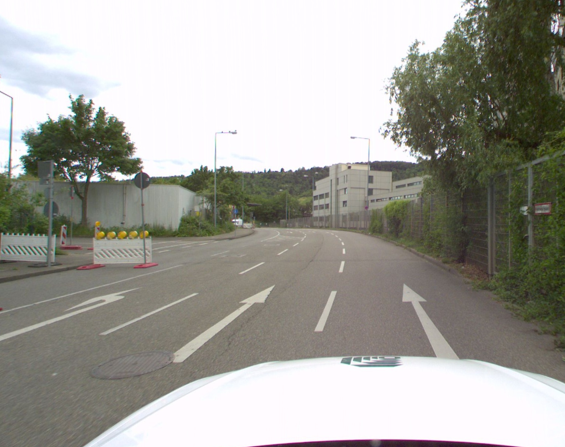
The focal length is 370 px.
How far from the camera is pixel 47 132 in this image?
1274 inches

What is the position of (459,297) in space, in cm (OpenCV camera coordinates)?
(343, 143, 653)

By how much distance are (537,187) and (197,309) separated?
653cm

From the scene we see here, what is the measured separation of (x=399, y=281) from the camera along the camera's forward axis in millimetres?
8624

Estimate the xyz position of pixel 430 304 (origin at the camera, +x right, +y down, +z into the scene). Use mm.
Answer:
(2649, 1432, 6115)

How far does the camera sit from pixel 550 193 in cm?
544

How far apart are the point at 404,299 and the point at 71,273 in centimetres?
1150

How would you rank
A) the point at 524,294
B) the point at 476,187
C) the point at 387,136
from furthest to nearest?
the point at 387,136
the point at 476,187
the point at 524,294

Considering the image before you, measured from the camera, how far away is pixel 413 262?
12580 millimetres

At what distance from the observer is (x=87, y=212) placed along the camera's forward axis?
36838mm

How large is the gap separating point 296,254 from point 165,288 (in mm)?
8374

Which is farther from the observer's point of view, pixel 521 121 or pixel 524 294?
pixel 521 121

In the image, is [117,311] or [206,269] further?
[206,269]

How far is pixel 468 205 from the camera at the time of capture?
10.0 metres

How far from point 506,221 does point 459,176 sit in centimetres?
300

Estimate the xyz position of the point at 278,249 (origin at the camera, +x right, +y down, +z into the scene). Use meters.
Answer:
(-0.01, 1.41, 20.56)

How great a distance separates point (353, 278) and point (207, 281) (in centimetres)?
382

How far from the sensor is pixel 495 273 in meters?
7.08

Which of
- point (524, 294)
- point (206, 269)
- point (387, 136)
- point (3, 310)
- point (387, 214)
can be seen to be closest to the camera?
point (524, 294)

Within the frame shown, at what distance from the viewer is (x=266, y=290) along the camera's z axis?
27.6 feet

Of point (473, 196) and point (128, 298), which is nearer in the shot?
point (128, 298)

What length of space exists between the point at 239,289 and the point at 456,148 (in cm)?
623

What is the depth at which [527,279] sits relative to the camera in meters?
6.04
